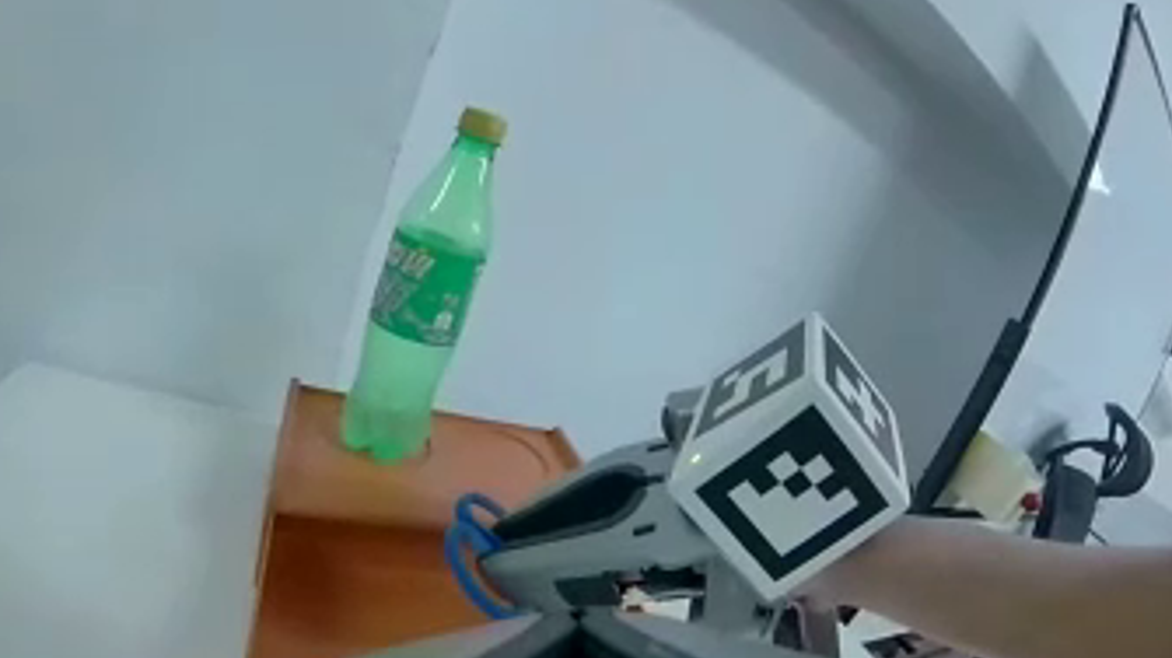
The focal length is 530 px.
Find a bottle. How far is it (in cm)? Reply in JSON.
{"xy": [421, 309], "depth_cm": 31.5}
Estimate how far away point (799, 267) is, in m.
0.82
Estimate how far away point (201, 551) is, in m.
0.29
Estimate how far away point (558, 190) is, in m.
0.65
